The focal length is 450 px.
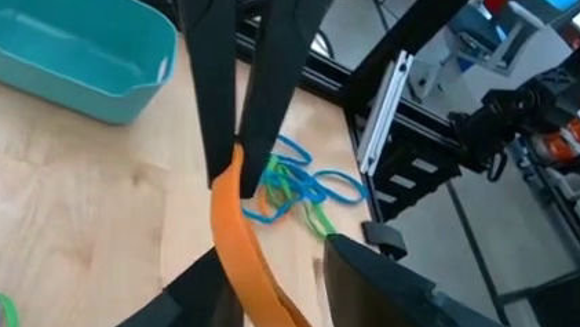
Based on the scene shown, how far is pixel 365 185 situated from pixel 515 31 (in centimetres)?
277.8

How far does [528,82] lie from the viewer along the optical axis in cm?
65.8

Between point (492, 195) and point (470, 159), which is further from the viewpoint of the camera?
point (492, 195)

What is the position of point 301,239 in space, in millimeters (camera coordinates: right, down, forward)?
(9, 69, 406)

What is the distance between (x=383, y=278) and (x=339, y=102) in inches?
21.02

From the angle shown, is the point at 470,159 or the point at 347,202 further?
the point at 470,159

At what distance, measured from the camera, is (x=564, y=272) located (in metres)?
2.82

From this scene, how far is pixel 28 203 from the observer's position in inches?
10.78

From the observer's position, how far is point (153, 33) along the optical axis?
0.39 metres

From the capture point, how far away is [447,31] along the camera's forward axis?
3051 millimetres

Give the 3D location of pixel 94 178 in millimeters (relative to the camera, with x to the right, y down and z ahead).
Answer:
(-144, 11, 315)

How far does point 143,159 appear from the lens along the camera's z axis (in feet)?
1.16

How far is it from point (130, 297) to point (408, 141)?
489 millimetres

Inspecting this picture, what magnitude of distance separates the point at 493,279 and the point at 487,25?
168.9 cm

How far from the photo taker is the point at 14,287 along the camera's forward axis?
0.24 metres

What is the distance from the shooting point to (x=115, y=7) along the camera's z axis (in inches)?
14.77

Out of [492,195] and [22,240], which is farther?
[492,195]

